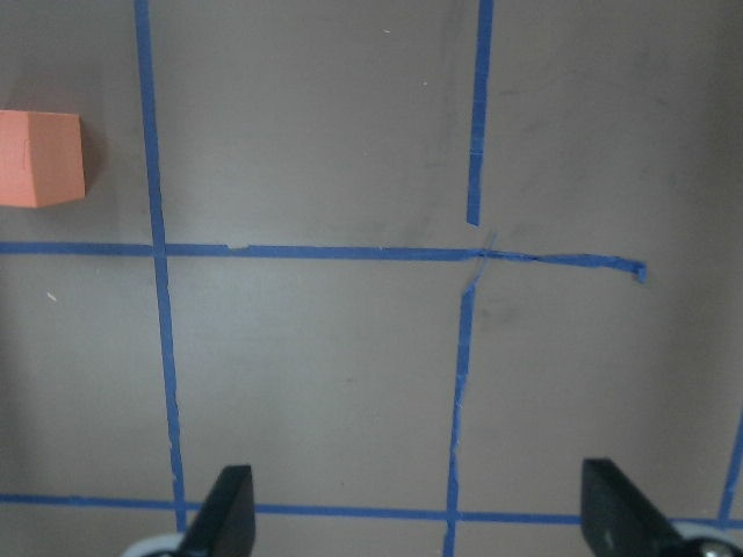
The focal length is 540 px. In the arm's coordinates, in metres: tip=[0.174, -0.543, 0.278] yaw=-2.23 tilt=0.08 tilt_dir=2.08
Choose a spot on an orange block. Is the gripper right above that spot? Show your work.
Orange block: at (40, 142)
Going straight down, the gripper lands at: (402, 290)
Error right in the picture ~ -0.245 m
Error up in the picture ~ 0.117 m
Picture right, in the arm's axes = (cos(yaw), sin(yaw)) = (cos(-2.23), sin(-2.23)) = (-0.612, -0.790)
Picture up, in the arm's axes = (-sin(yaw), cos(yaw)) = (0.790, -0.612)
Move = error right * picture right + error up * picture up = -0.245 * (-0.612, -0.790) + 0.117 * (0.790, -0.612) = (0.242, 0.122) m
New position = tip + move = (0.174, -0.543) + (0.242, 0.122) = (0.416, -0.421) m
Length of the move = sqrt(0.242**2 + 0.122**2) = 0.271 m
Lined up (within 0.02 m)? 0.271 >= 0.02, so no
